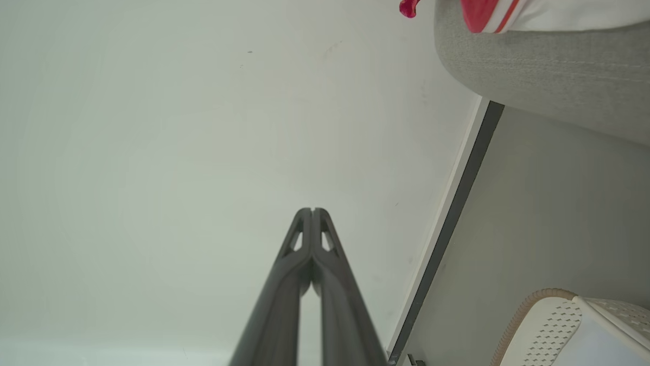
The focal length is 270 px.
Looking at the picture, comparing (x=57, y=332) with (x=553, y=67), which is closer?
(x=553, y=67)

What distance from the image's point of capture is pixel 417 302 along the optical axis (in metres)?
0.87

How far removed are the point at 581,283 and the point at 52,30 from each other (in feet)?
3.62

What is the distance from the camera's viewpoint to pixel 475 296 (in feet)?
2.26

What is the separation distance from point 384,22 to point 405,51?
7.2 cm

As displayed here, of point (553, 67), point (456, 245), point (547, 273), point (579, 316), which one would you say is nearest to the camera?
point (553, 67)

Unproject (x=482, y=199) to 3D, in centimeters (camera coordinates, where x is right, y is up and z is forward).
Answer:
(41.6, -4.3, 70.6)

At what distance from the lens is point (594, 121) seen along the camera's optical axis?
0.682 ft

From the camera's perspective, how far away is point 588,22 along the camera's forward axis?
0.16 metres

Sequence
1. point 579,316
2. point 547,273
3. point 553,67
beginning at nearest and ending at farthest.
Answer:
point 553,67
point 579,316
point 547,273

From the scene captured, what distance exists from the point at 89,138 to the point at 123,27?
0.27 meters

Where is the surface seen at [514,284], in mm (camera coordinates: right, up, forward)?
(420, -226, 576)

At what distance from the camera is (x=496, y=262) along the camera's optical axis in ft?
2.08

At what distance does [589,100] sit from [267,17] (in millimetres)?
528

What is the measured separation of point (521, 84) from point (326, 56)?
408 mm

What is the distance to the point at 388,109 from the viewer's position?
0.62 metres

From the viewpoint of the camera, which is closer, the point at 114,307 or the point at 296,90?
the point at 296,90

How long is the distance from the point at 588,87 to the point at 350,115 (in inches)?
18.34

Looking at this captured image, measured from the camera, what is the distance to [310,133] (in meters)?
0.63

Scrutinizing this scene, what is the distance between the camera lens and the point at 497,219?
0.65 metres

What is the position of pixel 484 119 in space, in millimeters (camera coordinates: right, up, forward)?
(375, 150, 637)

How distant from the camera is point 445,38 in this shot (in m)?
0.32

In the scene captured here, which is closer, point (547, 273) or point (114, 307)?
point (547, 273)
